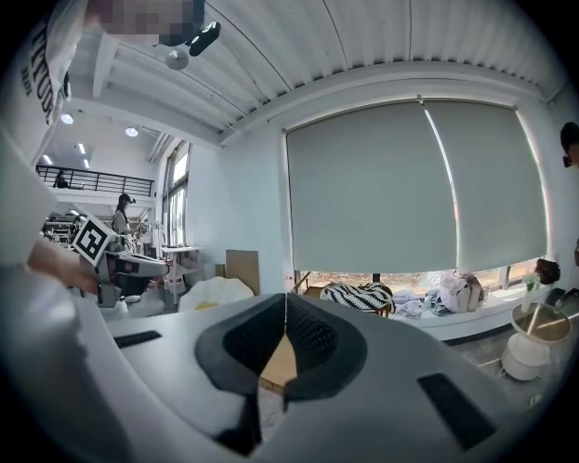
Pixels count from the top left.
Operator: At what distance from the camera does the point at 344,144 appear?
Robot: 1.32m.
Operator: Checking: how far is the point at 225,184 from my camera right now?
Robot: 1.96m.
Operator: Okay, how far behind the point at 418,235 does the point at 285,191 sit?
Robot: 0.58m.
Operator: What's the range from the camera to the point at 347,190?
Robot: 1.34m.
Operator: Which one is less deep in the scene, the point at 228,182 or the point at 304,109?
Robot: The point at 304,109.
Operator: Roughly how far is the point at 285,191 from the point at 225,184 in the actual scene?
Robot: 1.03m.
